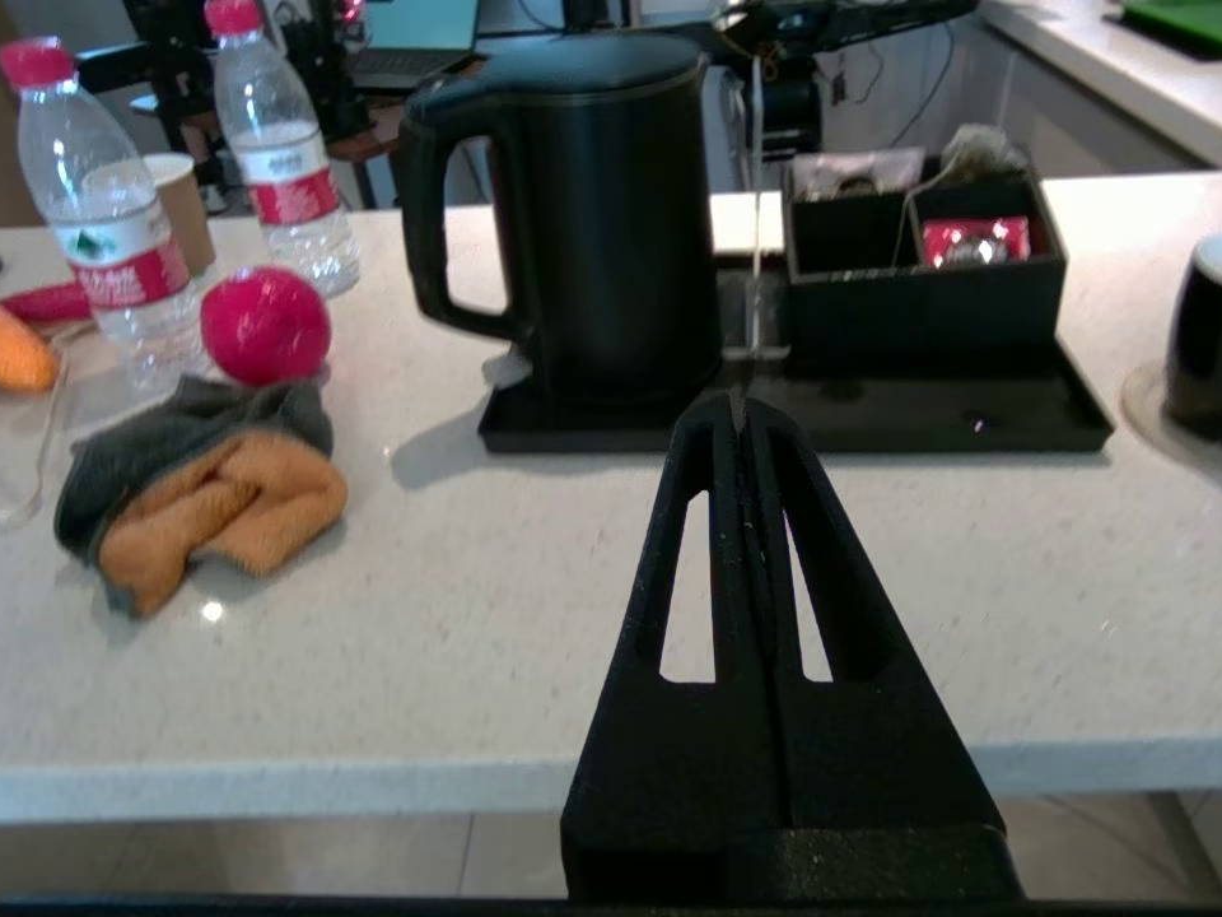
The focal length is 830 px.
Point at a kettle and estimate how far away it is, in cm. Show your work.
Location: (601, 217)
Endpoints: (404, 232), (709, 212)
Span in pixels = sqrt((709 - 404)**2 + (232 - 212)**2) = 306 px
Physical span ~ 17.2 cm
Distance = focal length * physical span / span in pixels = 830 * 17.2 / 306 = 46.7 cm
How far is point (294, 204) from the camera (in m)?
0.611
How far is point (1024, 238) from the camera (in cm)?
52.3
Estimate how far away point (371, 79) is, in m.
1.366
